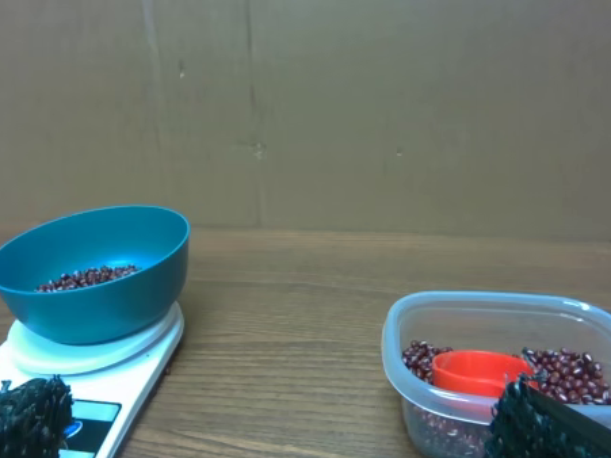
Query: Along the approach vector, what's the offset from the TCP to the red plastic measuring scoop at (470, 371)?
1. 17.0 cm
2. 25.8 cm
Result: 1
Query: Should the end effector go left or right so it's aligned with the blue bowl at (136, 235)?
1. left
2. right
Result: 1
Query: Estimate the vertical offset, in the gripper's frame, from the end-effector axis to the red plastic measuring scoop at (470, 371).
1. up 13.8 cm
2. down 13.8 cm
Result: 2
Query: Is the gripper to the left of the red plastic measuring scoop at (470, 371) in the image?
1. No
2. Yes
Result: 2
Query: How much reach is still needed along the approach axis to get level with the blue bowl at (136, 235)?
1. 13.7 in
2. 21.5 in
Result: 1
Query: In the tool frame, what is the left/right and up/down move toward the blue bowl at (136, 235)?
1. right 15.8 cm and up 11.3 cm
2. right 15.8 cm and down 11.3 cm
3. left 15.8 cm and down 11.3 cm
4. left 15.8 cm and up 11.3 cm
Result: 3
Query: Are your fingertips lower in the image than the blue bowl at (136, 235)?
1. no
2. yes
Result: 2
